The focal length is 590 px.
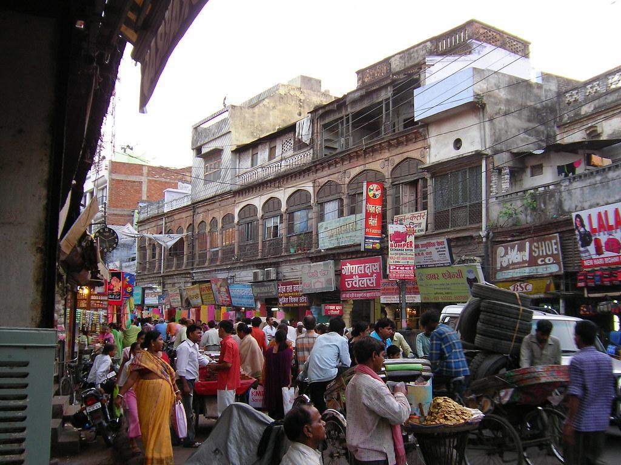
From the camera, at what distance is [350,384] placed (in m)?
4.54

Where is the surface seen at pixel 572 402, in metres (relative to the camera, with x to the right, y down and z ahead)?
(2.30, 1.49, 5.15)

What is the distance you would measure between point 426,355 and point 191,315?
27965 mm

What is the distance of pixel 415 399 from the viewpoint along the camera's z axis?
18.0 ft

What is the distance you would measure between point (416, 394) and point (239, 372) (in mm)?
4077

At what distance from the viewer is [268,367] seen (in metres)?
9.04

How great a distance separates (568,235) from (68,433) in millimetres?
15055

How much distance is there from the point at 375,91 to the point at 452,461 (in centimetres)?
2310

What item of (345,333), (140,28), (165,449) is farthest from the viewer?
(345,333)

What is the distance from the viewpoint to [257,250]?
34.1 meters

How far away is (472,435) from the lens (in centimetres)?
659

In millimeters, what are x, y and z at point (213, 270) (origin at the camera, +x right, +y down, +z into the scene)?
(-6267, 2456, 38062)

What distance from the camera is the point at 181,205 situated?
1689 inches

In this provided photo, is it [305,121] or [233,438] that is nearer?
[233,438]

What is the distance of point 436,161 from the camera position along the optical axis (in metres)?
22.8

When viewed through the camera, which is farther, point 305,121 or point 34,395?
point 305,121

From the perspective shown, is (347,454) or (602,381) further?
(347,454)

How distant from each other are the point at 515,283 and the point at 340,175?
37.8 ft

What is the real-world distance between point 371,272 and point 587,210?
10.3 meters

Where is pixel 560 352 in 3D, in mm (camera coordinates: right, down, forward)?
(3272, 1567, 7684)

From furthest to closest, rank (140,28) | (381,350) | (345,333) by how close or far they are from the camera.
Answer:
1. (345,333)
2. (381,350)
3. (140,28)

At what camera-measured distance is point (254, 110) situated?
127 ft

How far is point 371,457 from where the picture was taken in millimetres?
4379
